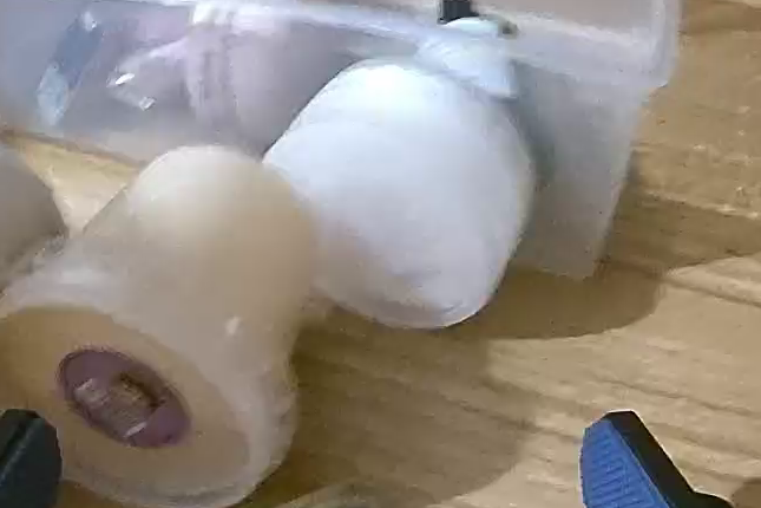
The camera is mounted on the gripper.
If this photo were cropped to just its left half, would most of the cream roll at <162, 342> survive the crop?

yes

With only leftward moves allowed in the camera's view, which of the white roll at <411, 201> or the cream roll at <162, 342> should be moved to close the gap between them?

the white roll

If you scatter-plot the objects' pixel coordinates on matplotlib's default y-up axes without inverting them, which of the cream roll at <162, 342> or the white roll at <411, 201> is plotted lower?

the white roll

